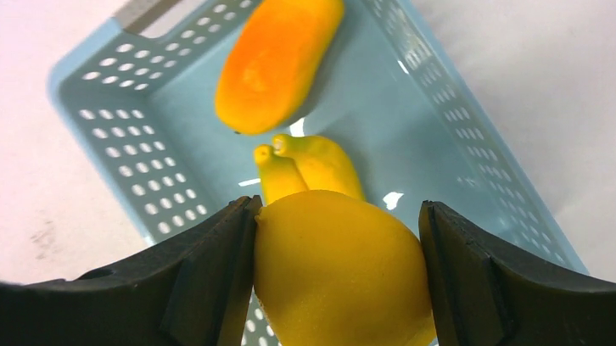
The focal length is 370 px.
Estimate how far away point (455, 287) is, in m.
0.101
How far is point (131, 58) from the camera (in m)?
0.244
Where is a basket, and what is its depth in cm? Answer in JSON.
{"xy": [131, 85], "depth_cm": 27.3}
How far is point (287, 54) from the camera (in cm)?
23.8
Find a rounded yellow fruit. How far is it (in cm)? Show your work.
Pixel: (341, 278)
Opposite edges: (254, 276), (426, 276)
Size in the image = 426 - 254 = 172 px
Physical size ≈ 5.7 cm
Distance from the camera = focal length · physical size / size in the image = 370 · 5.7 / 172 = 12.3 cm
